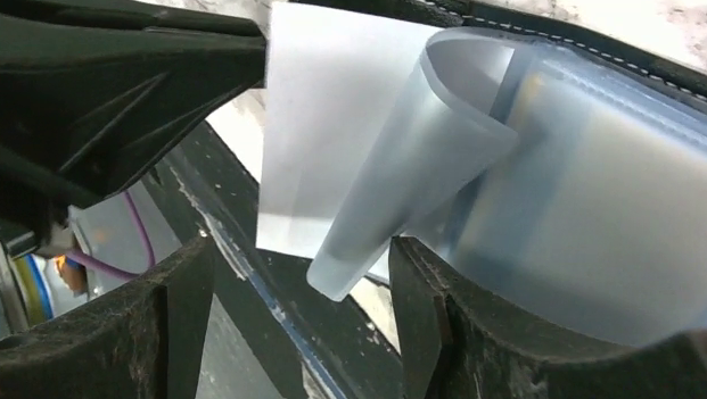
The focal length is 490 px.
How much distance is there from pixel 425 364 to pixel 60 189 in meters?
0.127

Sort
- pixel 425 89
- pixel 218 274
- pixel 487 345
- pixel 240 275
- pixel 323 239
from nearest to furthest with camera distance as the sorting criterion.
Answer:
pixel 487 345 → pixel 425 89 → pixel 323 239 → pixel 240 275 → pixel 218 274

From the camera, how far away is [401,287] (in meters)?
0.136

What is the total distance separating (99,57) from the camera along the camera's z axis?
0.133 meters

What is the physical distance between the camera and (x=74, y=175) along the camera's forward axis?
15.7 centimetres

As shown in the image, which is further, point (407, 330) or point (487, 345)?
point (407, 330)

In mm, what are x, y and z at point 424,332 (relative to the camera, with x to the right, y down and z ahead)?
(15, 29, 109)

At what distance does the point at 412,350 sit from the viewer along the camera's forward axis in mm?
122

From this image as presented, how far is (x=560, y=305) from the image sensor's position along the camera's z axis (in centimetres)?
13.1

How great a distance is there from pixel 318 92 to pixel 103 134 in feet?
0.242

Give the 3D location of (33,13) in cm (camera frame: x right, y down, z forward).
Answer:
(-9.1, -5.3, 13.2)

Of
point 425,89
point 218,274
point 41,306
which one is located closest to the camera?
point 425,89

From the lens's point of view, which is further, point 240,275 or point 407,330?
point 240,275

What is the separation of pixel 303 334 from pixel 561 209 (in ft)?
0.590

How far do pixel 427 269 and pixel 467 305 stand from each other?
0.024 m

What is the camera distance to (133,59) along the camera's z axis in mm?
141

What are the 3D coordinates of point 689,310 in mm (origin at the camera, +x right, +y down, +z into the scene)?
(75, 25, 114)

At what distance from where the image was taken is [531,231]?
130 mm

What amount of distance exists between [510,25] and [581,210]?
0.049 m

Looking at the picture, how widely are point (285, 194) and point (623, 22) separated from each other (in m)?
0.101

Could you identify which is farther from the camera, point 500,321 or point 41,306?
point 41,306

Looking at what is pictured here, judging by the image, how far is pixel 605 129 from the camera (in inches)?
4.35

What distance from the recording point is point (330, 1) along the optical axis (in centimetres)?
14.9
